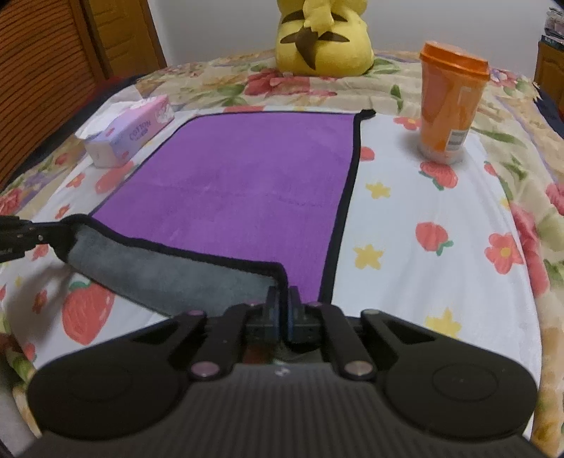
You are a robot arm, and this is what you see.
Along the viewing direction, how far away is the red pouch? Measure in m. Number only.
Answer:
not visible
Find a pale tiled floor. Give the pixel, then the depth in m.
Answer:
no pale tiled floor in this image
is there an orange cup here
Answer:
yes
